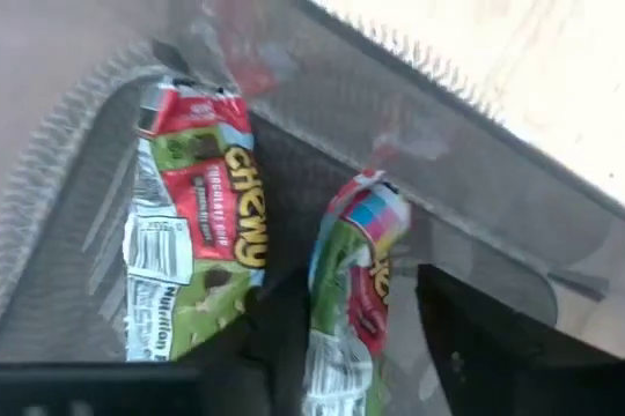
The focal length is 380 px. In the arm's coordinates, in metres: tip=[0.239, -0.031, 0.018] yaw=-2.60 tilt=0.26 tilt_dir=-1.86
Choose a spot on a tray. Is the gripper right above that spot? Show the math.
Tray: pixel (301, 150)
Spot straight below the gripper: (363, 277)
Offset right in the picture ≈ -0.016 m
Offset up in the picture ≈ 0.036 m
Picture right, in the arm's axes = (cos(yaw), sin(yaw)) = (cos(-2.60), sin(-2.60)) = (-0.857, -0.516)
Picture up, in the arm's axes = (-sin(yaw), cos(yaw)) = (0.516, -0.857)
Move = offset right * picture right + offset up * picture up = -0.016 * (-0.857, -0.516) + 0.036 * (0.516, -0.857) = (0.032, -0.023) m
New position = tip + move = (0.239, -0.031) + (0.032, -0.023) = (0.271, -0.054) m
Distance to move = sqrt(0.032^2 + (-0.023)^2) = 0.039 m
Lined up (within 0.02 m)? 0.039 >= 0.02, so no
